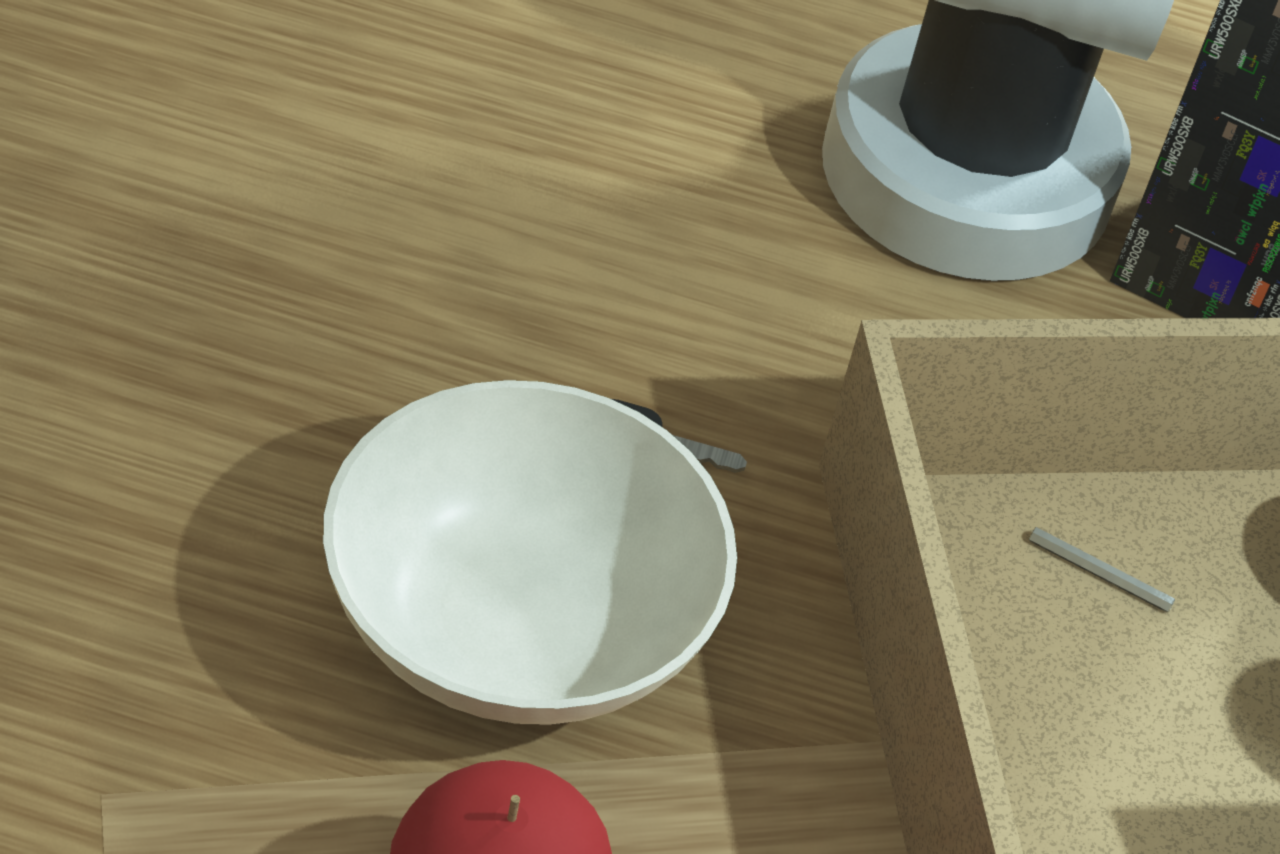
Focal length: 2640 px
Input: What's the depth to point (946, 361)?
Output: Approximately 883 mm.
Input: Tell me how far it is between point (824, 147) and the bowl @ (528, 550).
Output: ~234 mm
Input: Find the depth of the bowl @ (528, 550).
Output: Maybe 882 mm.
